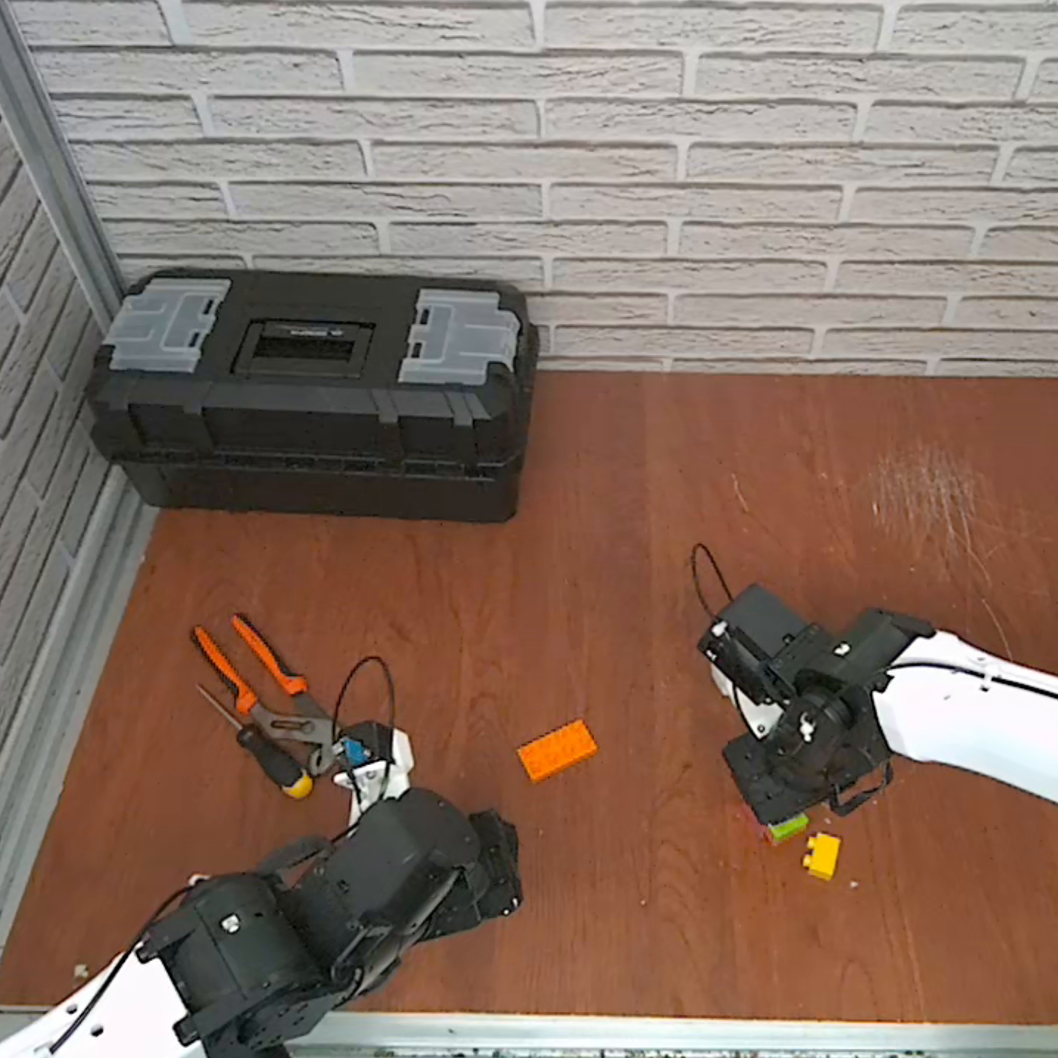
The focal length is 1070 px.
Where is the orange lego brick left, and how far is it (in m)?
(570, 743), 0.947 m
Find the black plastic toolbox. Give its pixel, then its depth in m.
(321, 392), 0.984 m
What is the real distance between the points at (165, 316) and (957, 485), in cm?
82.8
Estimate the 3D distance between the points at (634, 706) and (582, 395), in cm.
40.0
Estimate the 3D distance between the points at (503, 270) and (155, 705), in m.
0.556
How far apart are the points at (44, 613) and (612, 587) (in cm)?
56.6
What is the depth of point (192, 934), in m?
0.544
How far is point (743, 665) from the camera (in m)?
0.720
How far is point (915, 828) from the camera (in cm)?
91.1
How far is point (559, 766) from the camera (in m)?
0.938
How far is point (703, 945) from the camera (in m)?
0.849
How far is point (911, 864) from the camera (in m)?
0.890
